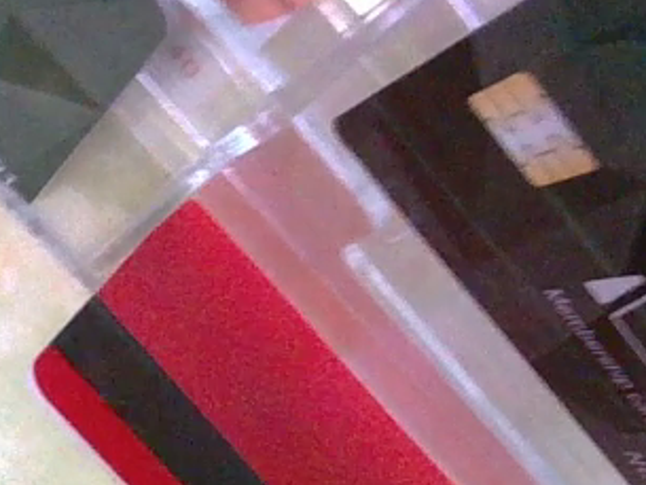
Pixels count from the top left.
> How far away from the viewer does the spot at pixel (246, 58) sit?
Roughly 11.6 cm.
> Need depth of the spot at pixel (5, 202) from the camera.
11.4 cm from the camera.
> If I'm looking through this camera, how far away is the spot at pixel (28, 329)?
Roughly 11.6 cm from the viewpoint.
